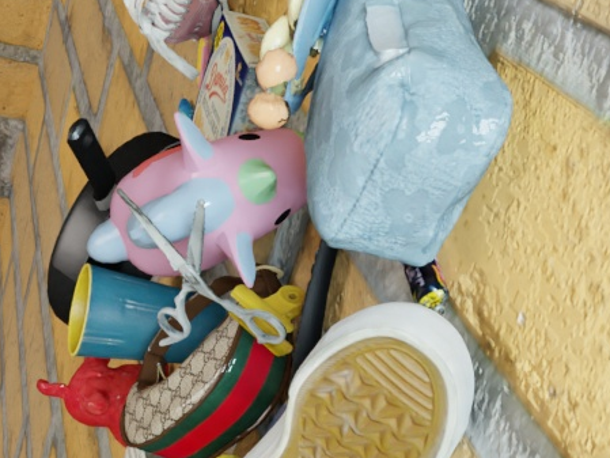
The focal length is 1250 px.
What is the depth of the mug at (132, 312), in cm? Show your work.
Opposite edges: (78, 275), (227, 316)
True span ≈ 13.0 cm
Apparent span = √((227 - 78)² + (316 - 275)²) = 155 px
Distance from the camera = focal length · true span / apparent span = 1250 · 13.0 / 155 = 104.8 cm
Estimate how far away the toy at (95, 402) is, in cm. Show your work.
Opposite edges: (36, 385), (135, 385)
True span ≈ 9.5 cm
Apparent span = 135 - 36 = 99 px
Distance from the camera = focal length · true span / apparent span = 1250 · 9.5 / 99 = 119.9 cm
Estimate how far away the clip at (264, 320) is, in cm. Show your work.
Opposite edges: (223, 305), (302, 305)
True span ≈ 5.3 cm
Apparent span = 302 - 223 = 79 px
Distance from the camera = focal length · true span / apparent span = 1250 · 5.3 / 79 = 83.9 cm
